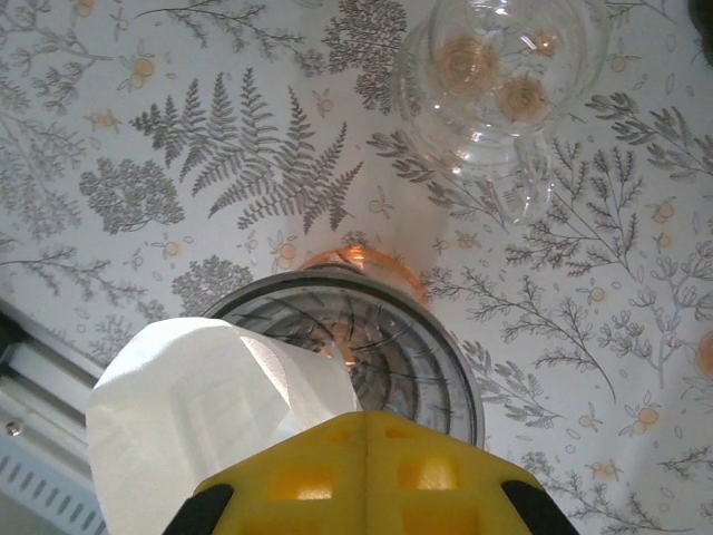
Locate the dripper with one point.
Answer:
[390,334]

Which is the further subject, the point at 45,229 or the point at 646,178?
the point at 45,229

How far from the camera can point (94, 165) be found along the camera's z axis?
297mm

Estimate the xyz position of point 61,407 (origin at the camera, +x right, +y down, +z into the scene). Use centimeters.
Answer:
(-22.0, 10.4, 31.8)

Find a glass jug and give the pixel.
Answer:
(501, 79)

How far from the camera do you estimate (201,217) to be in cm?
29.7

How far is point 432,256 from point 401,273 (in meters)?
0.024

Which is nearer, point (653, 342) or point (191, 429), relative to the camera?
point (191, 429)

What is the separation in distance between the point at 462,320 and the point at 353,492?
0.810 feet

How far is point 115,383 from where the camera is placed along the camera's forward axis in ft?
0.382

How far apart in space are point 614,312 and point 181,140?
0.315 metres

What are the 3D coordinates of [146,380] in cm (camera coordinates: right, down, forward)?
(-5.8, 3.1, 11.8)

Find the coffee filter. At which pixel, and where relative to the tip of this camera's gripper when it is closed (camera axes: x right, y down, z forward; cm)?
[194, 391], offset (-5.0, 0.1, 3.4)

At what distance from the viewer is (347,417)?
87mm

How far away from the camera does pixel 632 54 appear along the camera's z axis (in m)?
0.273

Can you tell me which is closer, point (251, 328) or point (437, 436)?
point (437, 436)

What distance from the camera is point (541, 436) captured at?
0.995ft

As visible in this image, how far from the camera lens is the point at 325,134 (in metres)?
0.288

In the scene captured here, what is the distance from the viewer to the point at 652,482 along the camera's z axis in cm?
30.3

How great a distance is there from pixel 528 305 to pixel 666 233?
102 mm
